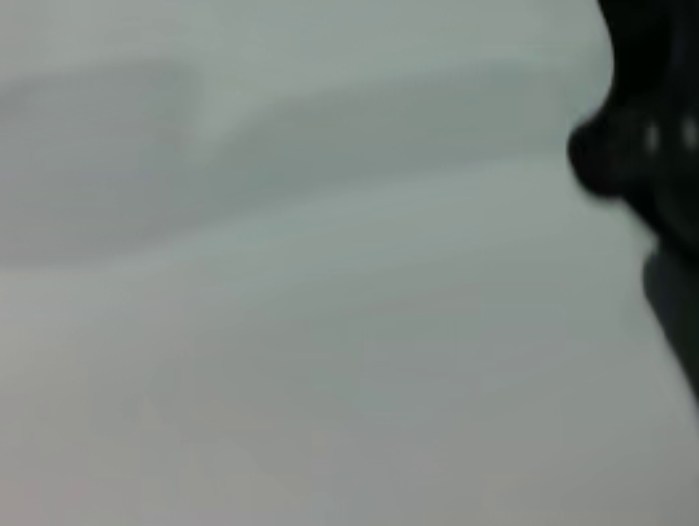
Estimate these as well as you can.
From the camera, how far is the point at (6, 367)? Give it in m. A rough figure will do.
about 0.47 metres

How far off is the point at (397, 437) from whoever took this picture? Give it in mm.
about 425 millimetres

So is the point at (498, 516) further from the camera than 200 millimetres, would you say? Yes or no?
yes

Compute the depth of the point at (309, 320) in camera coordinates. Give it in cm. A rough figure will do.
about 47 centimetres

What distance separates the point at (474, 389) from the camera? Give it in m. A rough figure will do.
about 0.43 metres

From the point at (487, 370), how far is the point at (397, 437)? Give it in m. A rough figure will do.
about 0.03 metres

